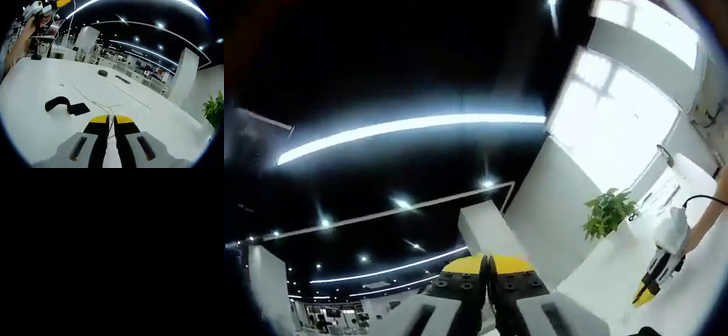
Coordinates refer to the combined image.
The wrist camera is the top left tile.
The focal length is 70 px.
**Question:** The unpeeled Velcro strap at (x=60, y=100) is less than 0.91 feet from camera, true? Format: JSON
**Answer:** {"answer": true}

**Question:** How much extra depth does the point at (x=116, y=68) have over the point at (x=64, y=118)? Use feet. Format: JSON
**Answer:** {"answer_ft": 7.9}

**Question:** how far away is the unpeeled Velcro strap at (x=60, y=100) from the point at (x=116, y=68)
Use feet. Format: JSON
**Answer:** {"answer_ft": 8.1}

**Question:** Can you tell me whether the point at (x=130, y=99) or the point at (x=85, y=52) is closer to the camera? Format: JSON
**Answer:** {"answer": "point at (x=130, y=99)"}

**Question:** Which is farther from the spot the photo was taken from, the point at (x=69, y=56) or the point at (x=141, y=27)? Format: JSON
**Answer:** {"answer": "point at (x=141, y=27)"}

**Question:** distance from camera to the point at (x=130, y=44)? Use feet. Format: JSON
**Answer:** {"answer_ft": 13.9}

